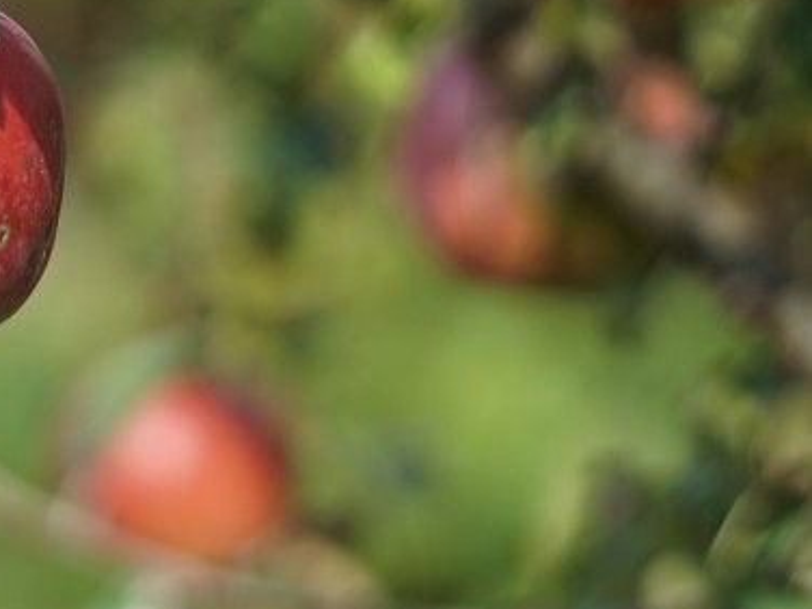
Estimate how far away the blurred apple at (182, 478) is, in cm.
202.1
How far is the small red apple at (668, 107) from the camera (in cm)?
177.4
